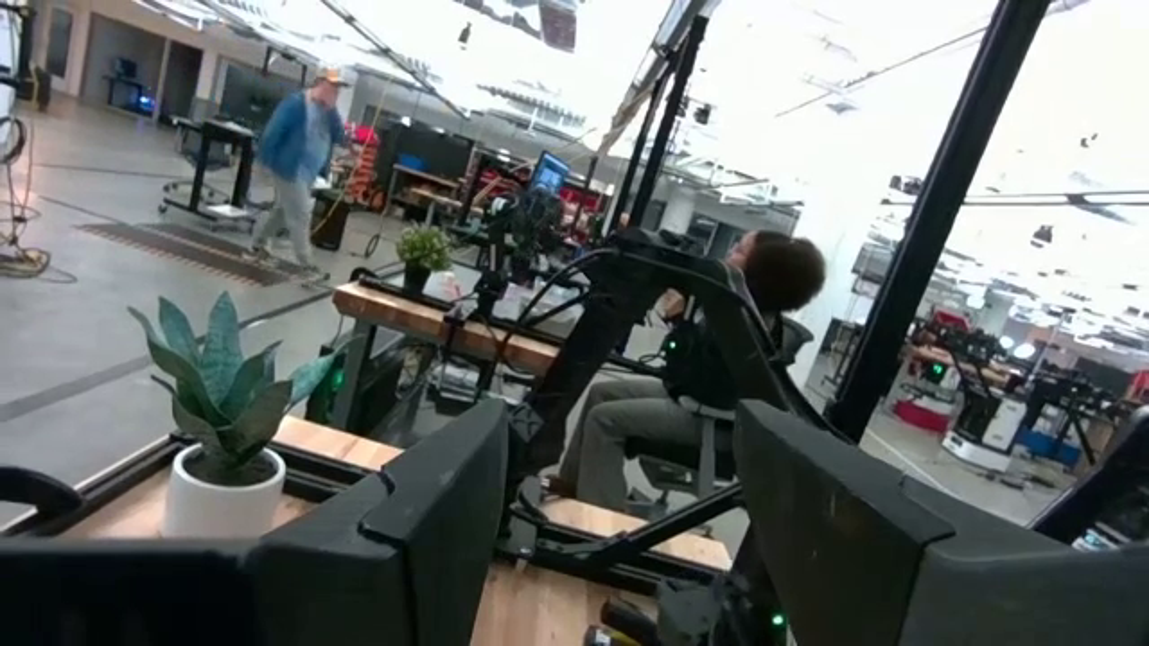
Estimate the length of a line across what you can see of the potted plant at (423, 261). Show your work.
True size: about 19.4 cm
Endpoints: (423, 228), (423, 286)
Size in the image = 286 - 228 = 58 px
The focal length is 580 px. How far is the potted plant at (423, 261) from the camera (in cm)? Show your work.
Depth = focal length * true size / size in the image = 580 * 19.4 / 58 = 194.0 cm
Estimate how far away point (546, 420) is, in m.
0.676
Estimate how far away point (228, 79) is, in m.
5.014
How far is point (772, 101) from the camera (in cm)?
470.3
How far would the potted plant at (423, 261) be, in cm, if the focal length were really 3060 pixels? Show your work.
Depth = focal length * true size / size in the image = 3060 * 19.4 / 58 = 1023.5 cm
